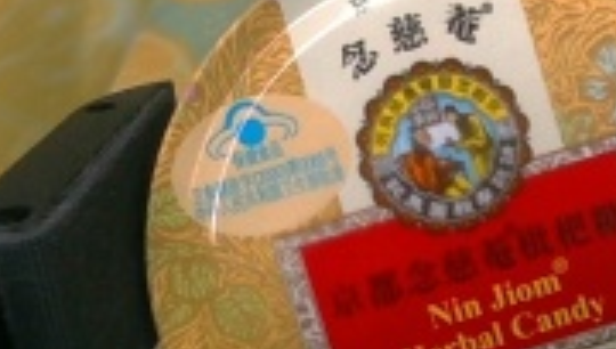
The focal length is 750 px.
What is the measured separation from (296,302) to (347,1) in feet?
0.095

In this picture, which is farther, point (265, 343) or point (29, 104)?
point (29, 104)

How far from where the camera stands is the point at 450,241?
7.0 cm

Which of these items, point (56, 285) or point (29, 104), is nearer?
point (56, 285)

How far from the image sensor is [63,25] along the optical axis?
0.740 ft

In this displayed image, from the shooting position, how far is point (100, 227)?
0.248 feet

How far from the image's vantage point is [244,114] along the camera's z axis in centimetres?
7.2

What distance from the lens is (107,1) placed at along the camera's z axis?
0.749 ft

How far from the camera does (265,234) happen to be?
0.071 m

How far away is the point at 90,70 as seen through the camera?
221mm

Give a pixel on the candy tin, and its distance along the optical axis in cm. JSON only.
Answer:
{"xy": [467, 241], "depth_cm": 6.9}

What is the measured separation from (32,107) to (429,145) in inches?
6.77

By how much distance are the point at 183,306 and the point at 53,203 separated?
0.015m

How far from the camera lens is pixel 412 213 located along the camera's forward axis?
0.229ft

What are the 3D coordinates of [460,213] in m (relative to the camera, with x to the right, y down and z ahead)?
(0.015, 0.004, 0.070)

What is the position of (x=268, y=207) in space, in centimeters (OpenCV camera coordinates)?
(-0.3, 0.3, 7.1)

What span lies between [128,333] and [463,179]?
0.127 feet
